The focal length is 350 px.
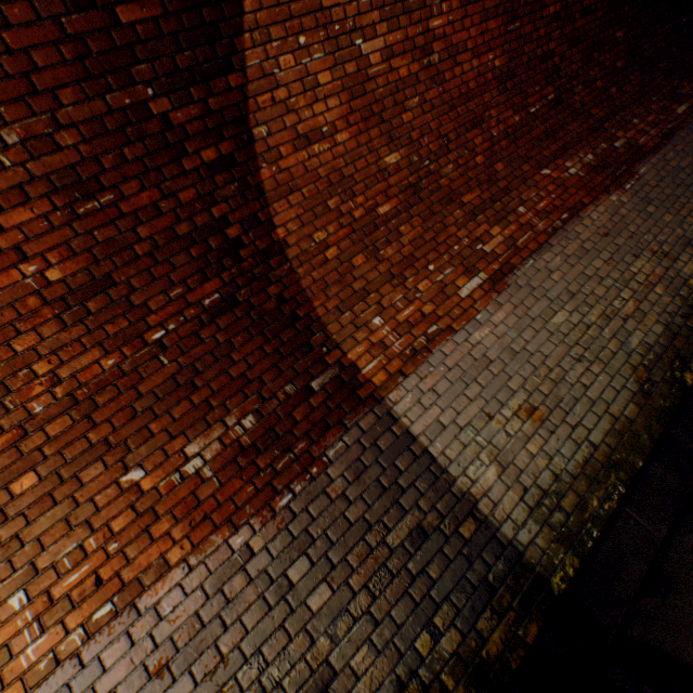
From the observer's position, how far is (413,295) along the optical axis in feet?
10.1

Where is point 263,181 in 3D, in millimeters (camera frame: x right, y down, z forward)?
(-689, -1373, 2881)

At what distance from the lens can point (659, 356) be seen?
2914 mm

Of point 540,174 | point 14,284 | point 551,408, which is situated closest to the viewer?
point 14,284

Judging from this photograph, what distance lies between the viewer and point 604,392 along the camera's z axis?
8.95 ft

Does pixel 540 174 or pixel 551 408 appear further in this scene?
pixel 540 174

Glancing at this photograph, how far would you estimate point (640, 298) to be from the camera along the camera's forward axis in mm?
3225

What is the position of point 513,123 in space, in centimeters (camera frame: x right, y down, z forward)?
(201, -268, 417)

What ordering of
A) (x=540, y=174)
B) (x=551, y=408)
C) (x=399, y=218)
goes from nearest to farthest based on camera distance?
(x=551, y=408), (x=399, y=218), (x=540, y=174)

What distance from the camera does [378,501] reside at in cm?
226

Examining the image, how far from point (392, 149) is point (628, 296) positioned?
264 cm

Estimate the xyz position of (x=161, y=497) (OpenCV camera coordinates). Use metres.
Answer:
(-1.17, 0.96, 2.19)

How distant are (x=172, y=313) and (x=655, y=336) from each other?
13.1ft

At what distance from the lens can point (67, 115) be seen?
2143 mm

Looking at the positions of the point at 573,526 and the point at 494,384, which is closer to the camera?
the point at 573,526

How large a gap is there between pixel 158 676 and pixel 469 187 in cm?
454

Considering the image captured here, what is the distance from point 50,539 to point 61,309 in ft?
4.64

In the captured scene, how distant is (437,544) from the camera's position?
2.16 meters

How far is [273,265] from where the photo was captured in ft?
9.46

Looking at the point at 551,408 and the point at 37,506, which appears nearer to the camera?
the point at 37,506

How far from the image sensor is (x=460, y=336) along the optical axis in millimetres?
2920

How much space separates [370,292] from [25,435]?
8.52 ft

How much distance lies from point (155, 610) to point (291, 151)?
3.37 meters
